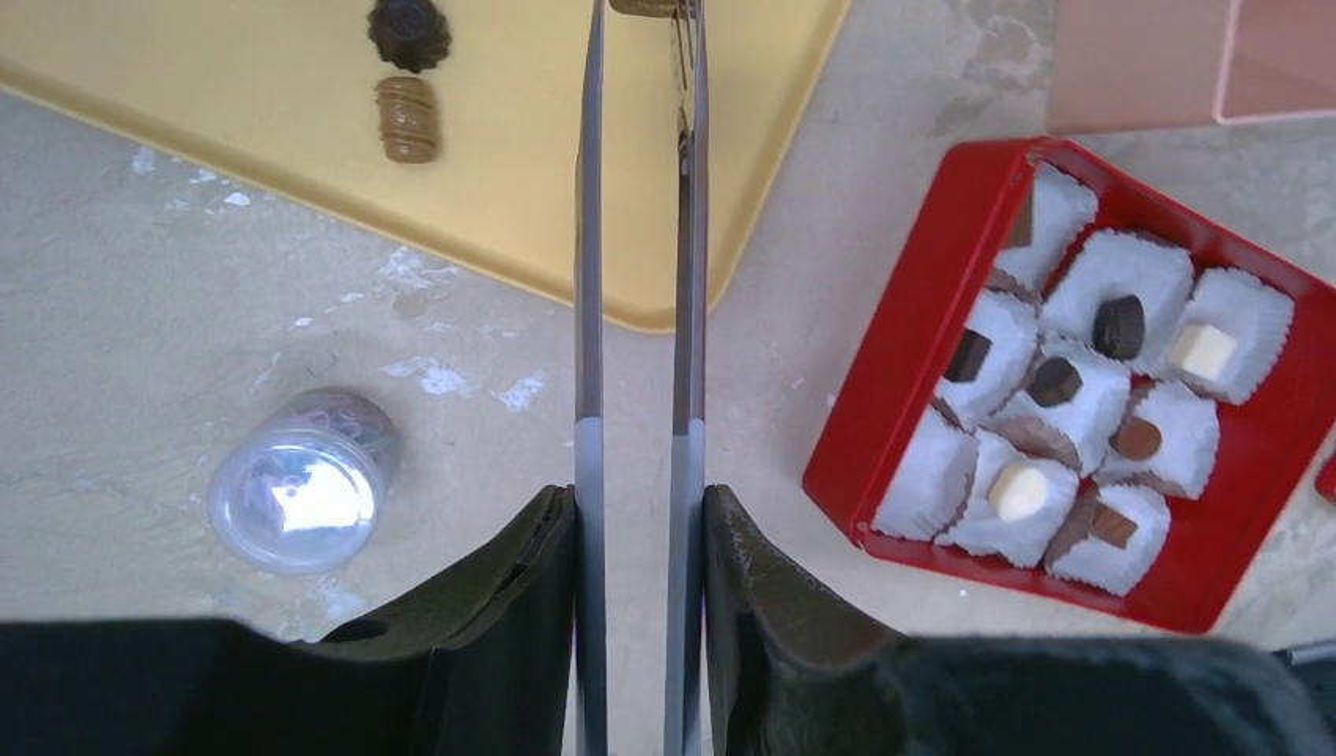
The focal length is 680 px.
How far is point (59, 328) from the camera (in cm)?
26.3
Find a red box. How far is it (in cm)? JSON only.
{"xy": [1273, 429], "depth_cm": 38.1}
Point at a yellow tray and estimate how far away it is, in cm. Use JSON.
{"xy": [224, 79], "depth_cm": 25.1}
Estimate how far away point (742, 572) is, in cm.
9.3
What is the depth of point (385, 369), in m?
0.297
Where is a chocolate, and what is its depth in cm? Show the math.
Location: (1120, 318)
Edges: (1118, 298), (1118, 359)
Apparent span = 359 - 298 = 61 px
Real span: about 3.3 cm
Distance = focal length * real span / apparent span = 680 * 3.3 / 61 = 36.8 cm
